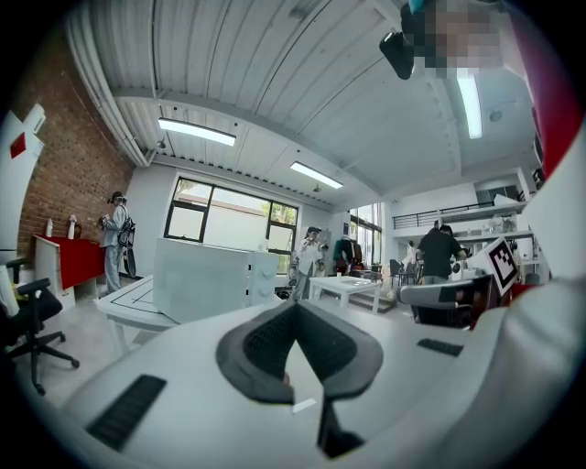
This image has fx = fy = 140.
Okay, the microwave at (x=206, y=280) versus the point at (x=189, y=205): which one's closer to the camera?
microwave at (x=206, y=280)
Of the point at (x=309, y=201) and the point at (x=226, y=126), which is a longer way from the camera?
point at (x=309, y=201)
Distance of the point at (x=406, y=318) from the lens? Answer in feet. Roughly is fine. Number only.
6
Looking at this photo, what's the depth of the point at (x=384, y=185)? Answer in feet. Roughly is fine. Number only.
10
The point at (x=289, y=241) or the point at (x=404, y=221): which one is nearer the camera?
point at (x=289, y=241)
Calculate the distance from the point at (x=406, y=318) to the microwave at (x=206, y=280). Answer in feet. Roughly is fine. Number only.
10
